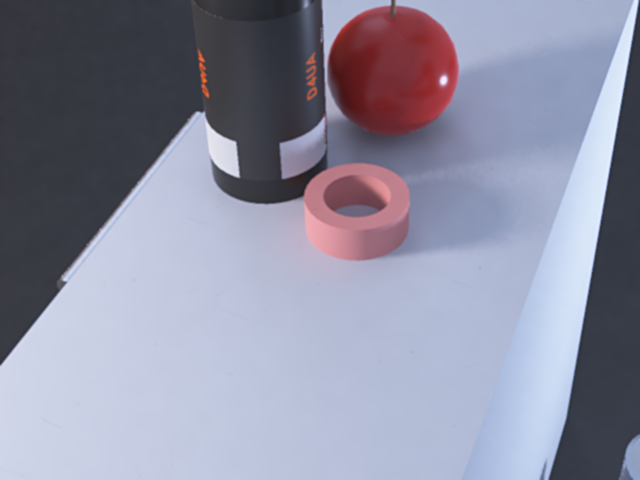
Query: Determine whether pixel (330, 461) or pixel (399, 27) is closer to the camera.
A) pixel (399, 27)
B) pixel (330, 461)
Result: B) pixel (330, 461)
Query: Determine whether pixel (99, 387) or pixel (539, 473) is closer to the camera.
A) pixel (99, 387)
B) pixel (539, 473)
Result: A) pixel (99, 387)
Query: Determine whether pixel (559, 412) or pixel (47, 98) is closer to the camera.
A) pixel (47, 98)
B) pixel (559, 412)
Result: B) pixel (559, 412)
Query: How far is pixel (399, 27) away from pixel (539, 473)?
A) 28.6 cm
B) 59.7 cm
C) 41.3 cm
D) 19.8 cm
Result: C) 41.3 cm
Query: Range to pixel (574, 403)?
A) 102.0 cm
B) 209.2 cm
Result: A) 102.0 cm
